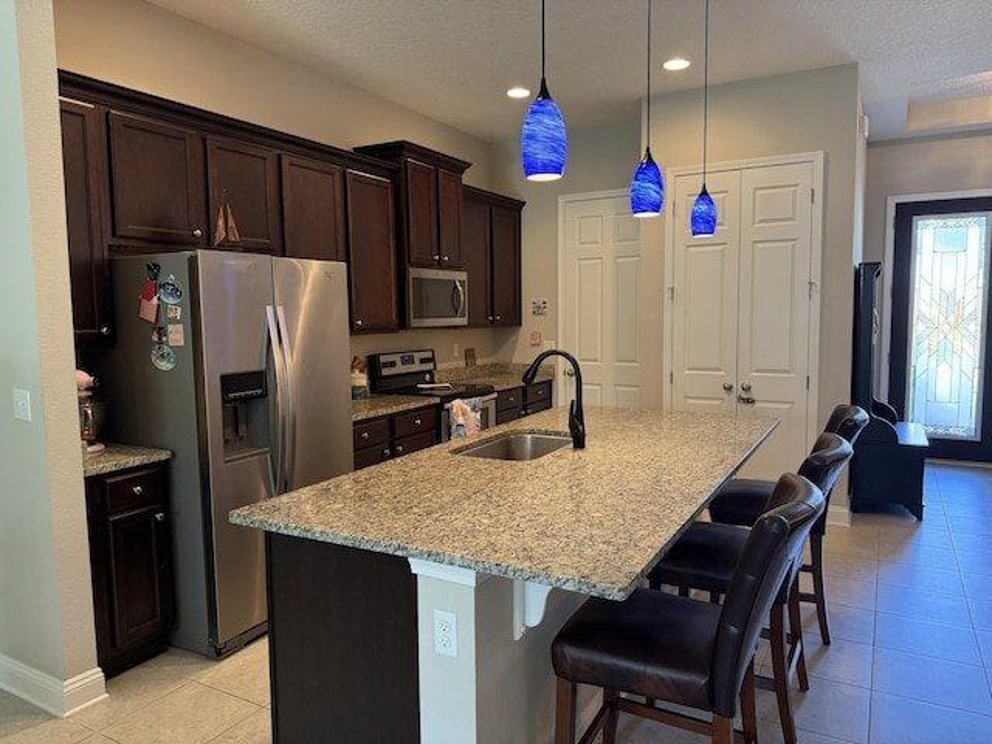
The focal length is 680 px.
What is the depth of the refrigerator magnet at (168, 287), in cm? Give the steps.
Endpoints: (170, 274), (170, 304)
Actual span ≈ 12.0 cm
Span in pixels = 304 - 274 = 30 px
Depth = focal length × actual span / span in pixels = 680 × 12.0 / 30 = 272.0 cm
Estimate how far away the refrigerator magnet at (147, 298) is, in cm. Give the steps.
Endpoints: (150, 279), (148, 322)
Actual span ≈ 17.2 cm
Span in pixels = √((150 - 148)² + (322 - 279)²) = 43 px
Depth = focal length × actual span / span in pixels = 680 × 17.2 / 43 = 272.0 cm
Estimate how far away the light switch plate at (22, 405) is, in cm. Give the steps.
Endpoints: (21, 388), (23, 421)
Actual span ≈ 11.6 cm
Span in pixels = √((23 - 21)² + (421 - 388)²) = 33 px
Depth = focal length × actual span / span in pixels = 680 × 11.6 / 33 = 239.0 cm
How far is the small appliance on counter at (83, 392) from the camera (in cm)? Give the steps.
Endpoints: (83, 370), (95, 452)
Actual span ≈ 33.5 cm
Span in pixels = √((95 - 83)² + (452 - 370)²) = 83 px
Depth = focal length × actual span / span in pixels = 680 × 33.5 / 83 = 274.5 cm
